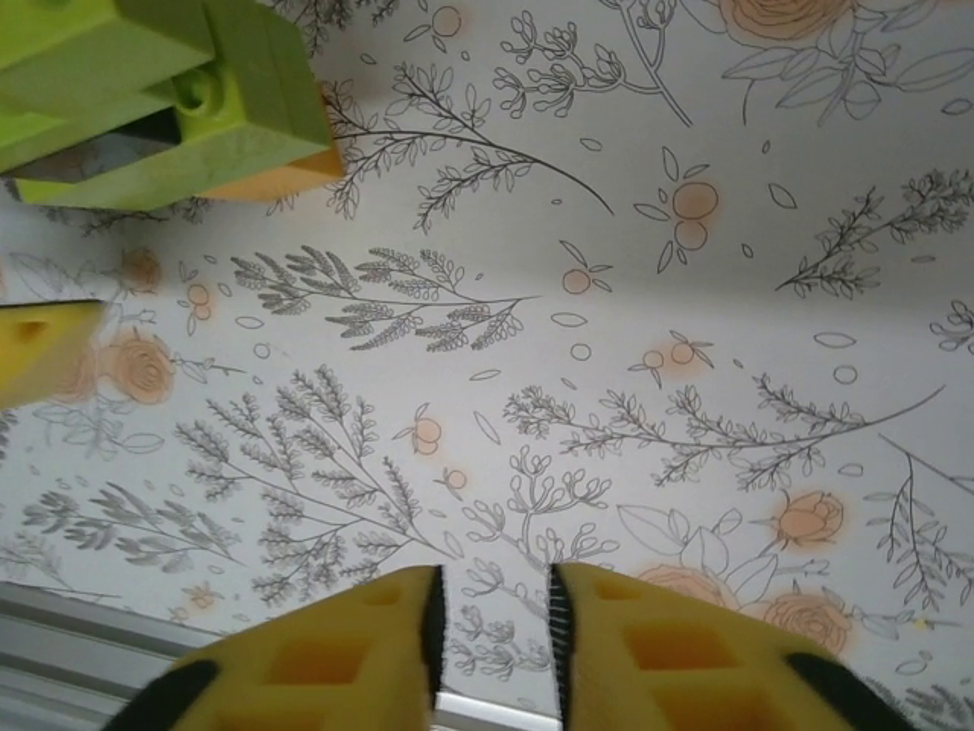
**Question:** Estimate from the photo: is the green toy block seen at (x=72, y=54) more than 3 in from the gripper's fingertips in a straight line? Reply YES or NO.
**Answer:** YES

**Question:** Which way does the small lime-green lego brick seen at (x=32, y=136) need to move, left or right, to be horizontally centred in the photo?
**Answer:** right

